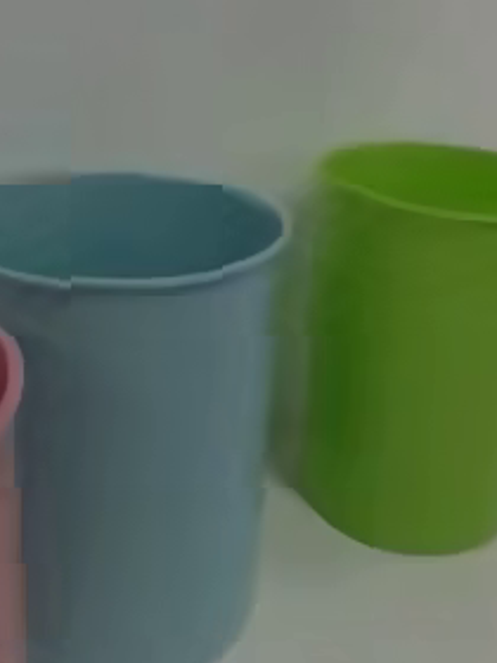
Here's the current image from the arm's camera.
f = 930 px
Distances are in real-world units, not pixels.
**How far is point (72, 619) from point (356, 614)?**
17.1 cm

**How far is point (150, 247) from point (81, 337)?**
13.9 cm

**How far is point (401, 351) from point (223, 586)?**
16.2 cm

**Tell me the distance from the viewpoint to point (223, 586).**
47.6 cm

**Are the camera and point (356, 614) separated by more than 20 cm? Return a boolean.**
true

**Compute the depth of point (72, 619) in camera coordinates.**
44.4 cm

